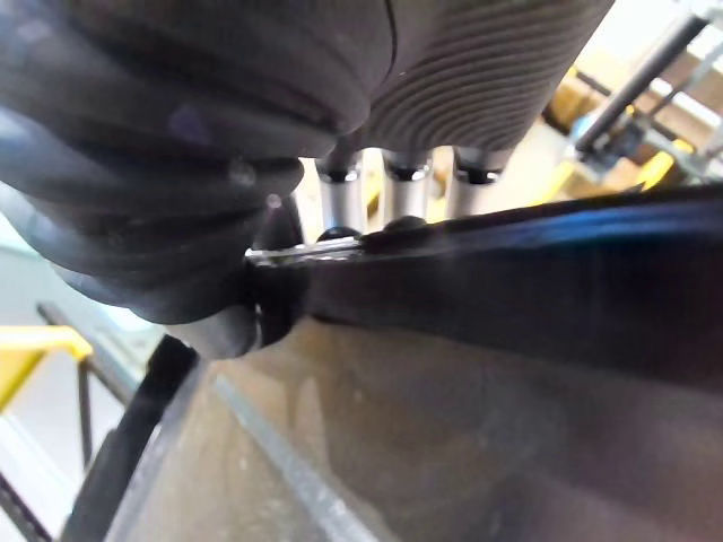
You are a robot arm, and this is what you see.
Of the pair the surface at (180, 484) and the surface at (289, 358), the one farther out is the surface at (180, 484).
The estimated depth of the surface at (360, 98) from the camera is 6.1 centimeters.
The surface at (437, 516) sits 7.1 centimeters from the camera.
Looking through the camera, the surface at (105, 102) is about 4.1 centimeters away.
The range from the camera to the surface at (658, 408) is 4.2 centimeters.
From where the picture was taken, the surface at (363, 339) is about 7.8 centimeters away.
